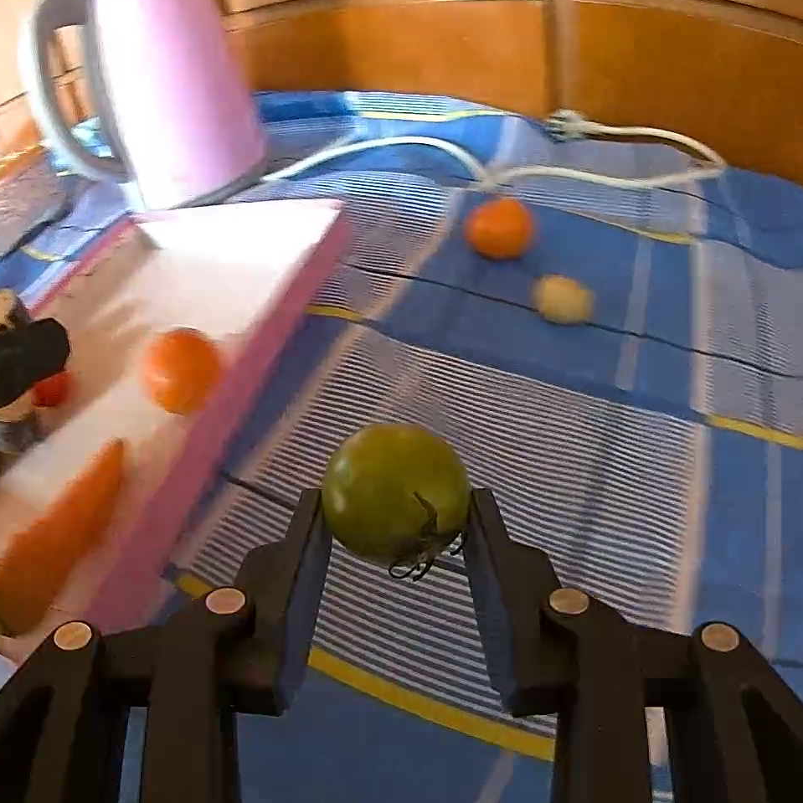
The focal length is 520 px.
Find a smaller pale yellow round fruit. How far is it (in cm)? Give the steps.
Location: (562, 300)
Endpoints: (531, 293), (593, 306)
Size in pixels = √((593 - 531)² + (306 - 293)²) = 63 px
True size ≈ 3.3 cm
Depth = focal length · true size / size in pixels = 520 · 3.3 / 63 = 27.2 cm
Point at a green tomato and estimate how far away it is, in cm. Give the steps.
Location: (394, 485)
Endpoints: (327, 467), (466, 520)
Size in pixels = √((466 - 327)² + (520 - 467)²) = 149 px
True size ≈ 3.2 cm
Depth = focal length · true size / size in pixels = 520 · 3.2 / 149 = 11.2 cm
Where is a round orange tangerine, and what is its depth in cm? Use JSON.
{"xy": [180, 364], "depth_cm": 21.2}
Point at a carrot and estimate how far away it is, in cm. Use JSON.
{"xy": [40, 557], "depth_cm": 14.2}
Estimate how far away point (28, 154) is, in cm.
46.0
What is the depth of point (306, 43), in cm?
48.8
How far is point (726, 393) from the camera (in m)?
0.21
